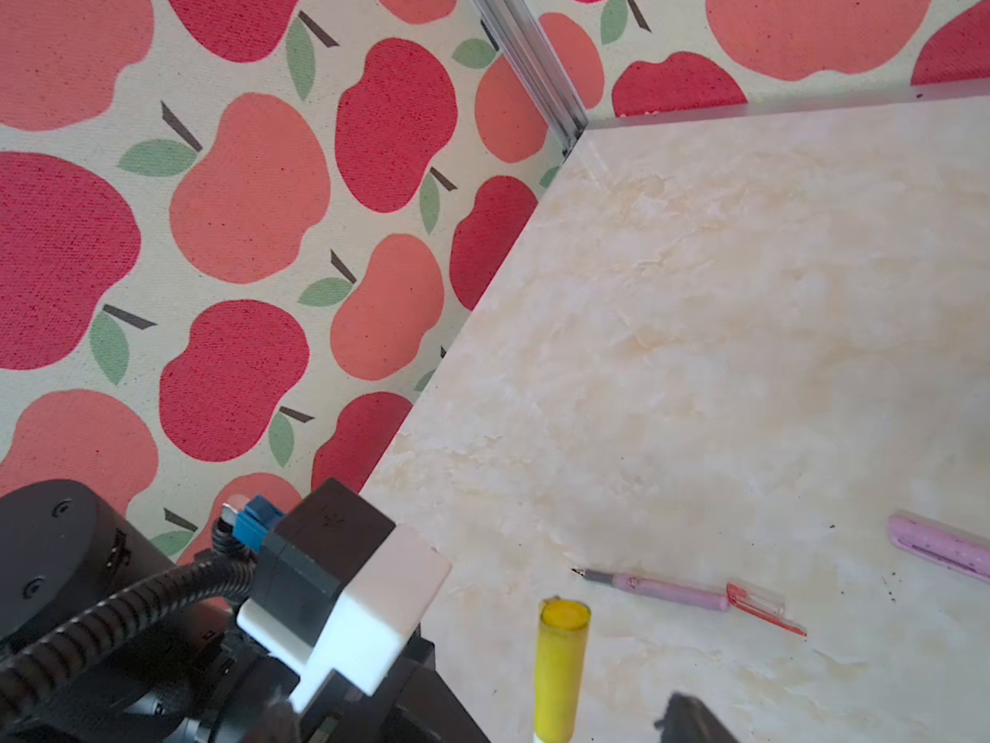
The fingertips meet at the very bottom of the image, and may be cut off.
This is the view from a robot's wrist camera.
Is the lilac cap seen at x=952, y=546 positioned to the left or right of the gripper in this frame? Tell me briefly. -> Right for the lilac cap seen at x=952, y=546.
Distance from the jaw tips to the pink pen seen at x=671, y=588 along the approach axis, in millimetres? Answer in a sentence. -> I'd say 233mm.
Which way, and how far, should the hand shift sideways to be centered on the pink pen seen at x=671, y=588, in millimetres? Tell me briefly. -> Probably 141mm to the right.
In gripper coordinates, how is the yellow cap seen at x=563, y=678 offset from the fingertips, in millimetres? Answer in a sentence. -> You'd move 20mm to the right, 21mm down and 26mm forward.
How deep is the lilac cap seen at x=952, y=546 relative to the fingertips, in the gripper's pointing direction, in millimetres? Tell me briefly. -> About 173mm along the axis.
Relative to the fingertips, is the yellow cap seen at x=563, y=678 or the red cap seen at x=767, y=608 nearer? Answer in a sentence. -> The yellow cap is closer.
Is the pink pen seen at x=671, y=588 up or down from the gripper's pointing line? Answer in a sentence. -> To aim directly at the pink pen seen at x=671, y=588, the end effector must shift, in its own frame, down.
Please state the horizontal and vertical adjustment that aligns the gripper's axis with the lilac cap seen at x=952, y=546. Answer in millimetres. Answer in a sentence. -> To center the lilac cap seen at x=952, y=546 on the tool axis, the gripper moves 265mm to the right and 106mm down.
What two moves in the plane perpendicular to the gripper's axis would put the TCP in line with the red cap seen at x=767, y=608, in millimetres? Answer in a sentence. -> The in-plane displacement from the gripper axis to the red cap seen at x=767, y=608 amounts to 189mm to the right and 174mm down.
